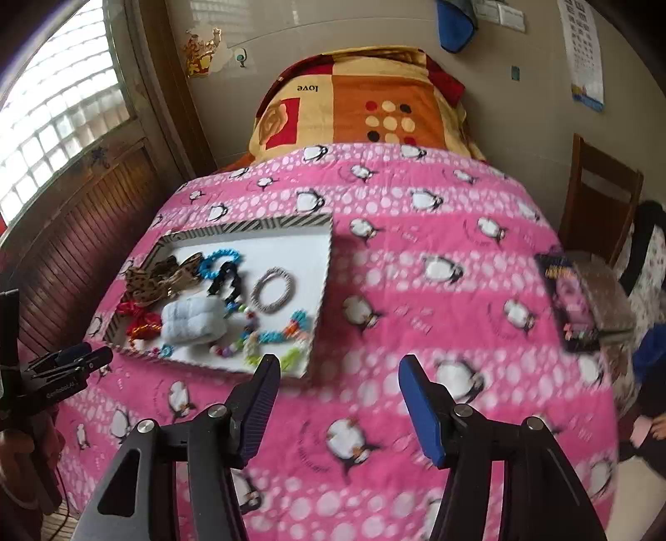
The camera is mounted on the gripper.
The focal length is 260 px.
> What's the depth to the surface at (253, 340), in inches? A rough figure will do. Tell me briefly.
About 10 inches.
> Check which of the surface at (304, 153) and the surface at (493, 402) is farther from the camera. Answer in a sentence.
The surface at (304, 153) is farther.
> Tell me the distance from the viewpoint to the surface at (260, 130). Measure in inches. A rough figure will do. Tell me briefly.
Close to 21 inches.
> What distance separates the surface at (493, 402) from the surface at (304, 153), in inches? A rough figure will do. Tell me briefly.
Just about 20 inches.
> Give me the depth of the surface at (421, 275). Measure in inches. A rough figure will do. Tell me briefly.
Approximately 12 inches.
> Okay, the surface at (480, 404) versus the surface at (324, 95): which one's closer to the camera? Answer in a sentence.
It's the surface at (480, 404).
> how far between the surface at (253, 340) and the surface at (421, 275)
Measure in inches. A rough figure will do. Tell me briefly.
Roughly 8 inches in a straight line.
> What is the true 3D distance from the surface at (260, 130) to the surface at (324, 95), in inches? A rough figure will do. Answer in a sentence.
My estimate is 7 inches.
